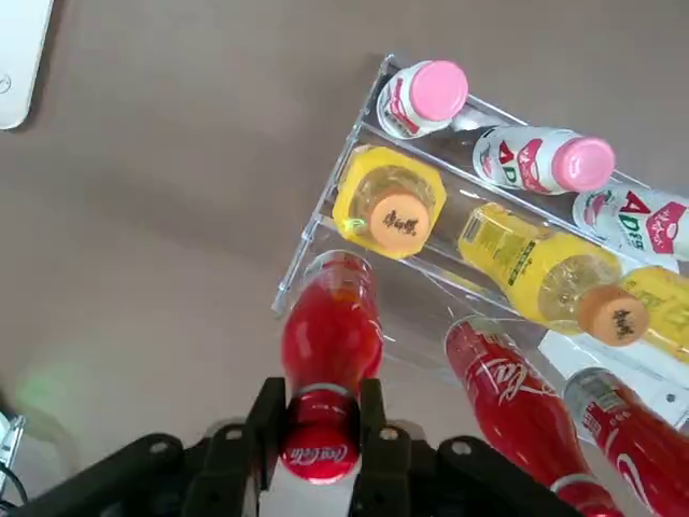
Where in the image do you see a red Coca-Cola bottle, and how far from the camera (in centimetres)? (331, 329), 18.5 cm
